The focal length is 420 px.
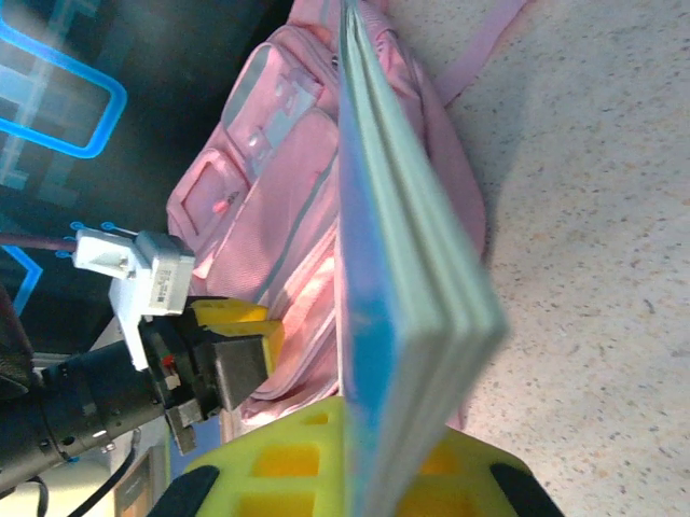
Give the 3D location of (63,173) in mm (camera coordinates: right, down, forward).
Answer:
(-397, -125, 585)

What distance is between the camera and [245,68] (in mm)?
485

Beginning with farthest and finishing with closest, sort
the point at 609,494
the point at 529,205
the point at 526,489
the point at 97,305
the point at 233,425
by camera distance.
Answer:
the point at 97,305
the point at 233,425
the point at 529,205
the point at 609,494
the point at 526,489

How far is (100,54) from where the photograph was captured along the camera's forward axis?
485 millimetres

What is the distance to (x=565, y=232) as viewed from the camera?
0.254 metres

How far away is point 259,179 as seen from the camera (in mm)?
394

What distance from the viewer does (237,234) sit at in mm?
406

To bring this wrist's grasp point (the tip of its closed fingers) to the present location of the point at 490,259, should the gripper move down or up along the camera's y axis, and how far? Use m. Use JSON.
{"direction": "up", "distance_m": 0.037}

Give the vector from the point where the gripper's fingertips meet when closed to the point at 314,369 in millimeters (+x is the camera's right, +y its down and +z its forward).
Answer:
(-25, 44, 216)

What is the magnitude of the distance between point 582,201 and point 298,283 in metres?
0.194

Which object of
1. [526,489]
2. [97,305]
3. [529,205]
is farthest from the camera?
[97,305]

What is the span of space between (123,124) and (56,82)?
0.083 m

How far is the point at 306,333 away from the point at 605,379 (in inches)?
7.32

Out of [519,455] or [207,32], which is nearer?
[519,455]

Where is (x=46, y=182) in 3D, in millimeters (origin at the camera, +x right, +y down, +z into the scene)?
(-421, -113, 587)

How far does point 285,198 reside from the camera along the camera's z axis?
35.6 centimetres

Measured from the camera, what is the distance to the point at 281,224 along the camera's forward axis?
1.171 feet

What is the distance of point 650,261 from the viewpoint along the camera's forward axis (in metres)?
0.220

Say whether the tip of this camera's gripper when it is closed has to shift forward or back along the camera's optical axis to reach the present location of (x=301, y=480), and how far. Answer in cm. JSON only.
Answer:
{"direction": "back", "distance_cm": 3.4}

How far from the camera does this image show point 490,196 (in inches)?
11.67

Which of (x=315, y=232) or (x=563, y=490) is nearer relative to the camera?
(x=563, y=490)

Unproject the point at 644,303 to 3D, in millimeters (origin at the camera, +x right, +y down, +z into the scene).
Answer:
(155, 21, 218)

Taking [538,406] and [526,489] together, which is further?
[538,406]

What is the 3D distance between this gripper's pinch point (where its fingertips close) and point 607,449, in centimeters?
19.0

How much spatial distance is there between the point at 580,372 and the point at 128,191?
0.636 m

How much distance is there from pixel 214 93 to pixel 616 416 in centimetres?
55.7

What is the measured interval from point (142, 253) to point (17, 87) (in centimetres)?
41.4
